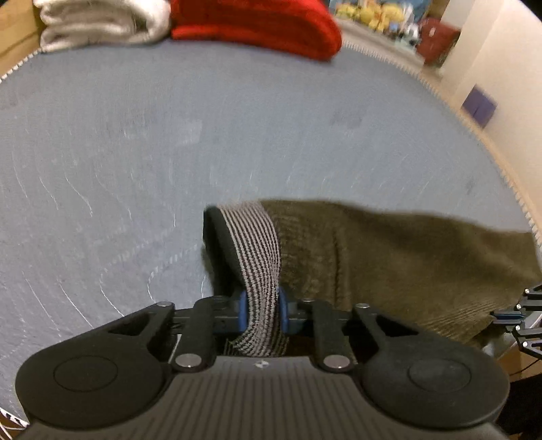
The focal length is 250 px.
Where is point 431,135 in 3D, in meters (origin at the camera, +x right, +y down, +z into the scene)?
(0.524, -0.294, 0.636)

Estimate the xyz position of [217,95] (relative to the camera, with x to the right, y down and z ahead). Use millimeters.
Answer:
(-101, -276, 469)

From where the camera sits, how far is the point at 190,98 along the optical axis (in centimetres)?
44.5

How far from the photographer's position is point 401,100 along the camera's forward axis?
747mm

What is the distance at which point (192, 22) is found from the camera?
0.59m

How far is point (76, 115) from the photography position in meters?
0.36

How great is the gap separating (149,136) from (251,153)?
0.17 metres

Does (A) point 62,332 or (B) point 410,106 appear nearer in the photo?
(A) point 62,332

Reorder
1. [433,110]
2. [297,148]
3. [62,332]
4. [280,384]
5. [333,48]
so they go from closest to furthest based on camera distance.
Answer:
[280,384] < [62,332] < [297,148] < [333,48] < [433,110]

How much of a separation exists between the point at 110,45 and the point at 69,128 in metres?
0.54

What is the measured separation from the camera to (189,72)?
1.700 feet

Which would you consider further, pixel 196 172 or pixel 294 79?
pixel 294 79

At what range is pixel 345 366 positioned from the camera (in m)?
0.06

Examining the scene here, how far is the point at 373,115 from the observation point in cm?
58.3

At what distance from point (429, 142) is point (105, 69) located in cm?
93.8

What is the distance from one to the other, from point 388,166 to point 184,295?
43.6 cm

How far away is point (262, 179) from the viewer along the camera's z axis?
35.5cm

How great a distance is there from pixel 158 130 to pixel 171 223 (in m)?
0.19

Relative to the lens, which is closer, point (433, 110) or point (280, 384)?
point (280, 384)

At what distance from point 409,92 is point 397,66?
52.6cm

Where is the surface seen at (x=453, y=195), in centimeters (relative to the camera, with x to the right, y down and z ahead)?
(44.1, -7.6, 47.1)

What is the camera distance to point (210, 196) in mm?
318

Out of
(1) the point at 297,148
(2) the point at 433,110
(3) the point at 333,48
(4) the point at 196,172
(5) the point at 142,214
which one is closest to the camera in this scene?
(5) the point at 142,214
